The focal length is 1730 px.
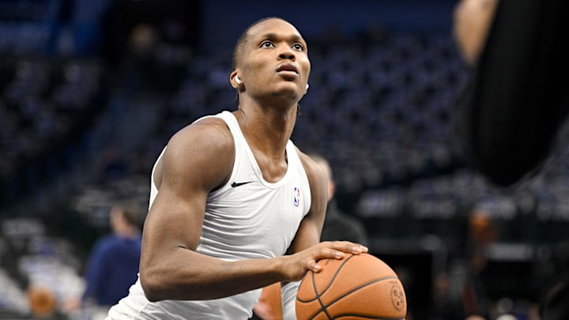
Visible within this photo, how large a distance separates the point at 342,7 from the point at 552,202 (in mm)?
32029

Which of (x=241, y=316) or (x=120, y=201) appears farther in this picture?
(x=120, y=201)

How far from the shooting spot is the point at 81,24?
50.8 meters

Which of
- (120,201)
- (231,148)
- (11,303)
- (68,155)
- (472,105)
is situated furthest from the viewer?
(68,155)

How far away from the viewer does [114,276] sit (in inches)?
593

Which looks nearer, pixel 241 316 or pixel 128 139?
pixel 241 316

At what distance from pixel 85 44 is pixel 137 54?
6291 millimetres

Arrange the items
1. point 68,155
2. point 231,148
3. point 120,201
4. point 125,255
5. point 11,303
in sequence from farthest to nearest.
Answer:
point 68,155 > point 120,201 > point 11,303 > point 125,255 > point 231,148

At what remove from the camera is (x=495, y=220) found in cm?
2228

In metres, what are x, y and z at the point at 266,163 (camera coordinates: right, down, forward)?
(-0.07, 0.02, 6.78)

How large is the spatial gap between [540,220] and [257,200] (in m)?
15.6

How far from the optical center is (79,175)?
37.5m

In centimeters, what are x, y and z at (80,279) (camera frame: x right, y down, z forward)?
(-253, 148, 2143)

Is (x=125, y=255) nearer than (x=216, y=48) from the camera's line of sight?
Yes

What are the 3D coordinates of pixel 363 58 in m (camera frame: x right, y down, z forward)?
(2.14, -2.73, 46.70)

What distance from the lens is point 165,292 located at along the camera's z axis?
19.4 feet

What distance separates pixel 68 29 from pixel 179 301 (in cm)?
4460

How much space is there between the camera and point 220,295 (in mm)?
5899

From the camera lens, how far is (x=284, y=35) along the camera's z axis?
6869mm

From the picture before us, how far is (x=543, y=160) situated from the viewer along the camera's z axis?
297cm

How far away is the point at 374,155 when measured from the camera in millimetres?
34426

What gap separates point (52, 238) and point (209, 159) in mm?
17737

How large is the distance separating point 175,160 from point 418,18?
47730 millimetres
